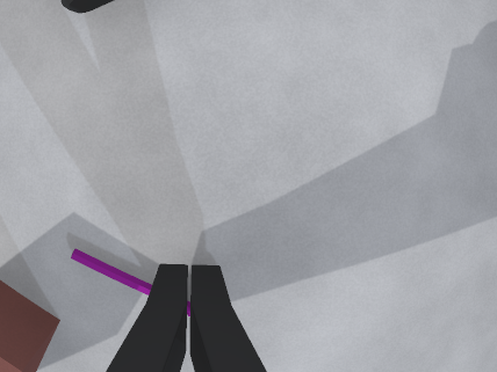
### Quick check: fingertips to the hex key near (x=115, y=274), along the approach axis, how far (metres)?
0.005 m

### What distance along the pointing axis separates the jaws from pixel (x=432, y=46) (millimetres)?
19 mm

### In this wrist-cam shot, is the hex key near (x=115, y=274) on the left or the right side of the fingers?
left

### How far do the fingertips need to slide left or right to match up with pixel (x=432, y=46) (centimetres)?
7.7 cm to the right

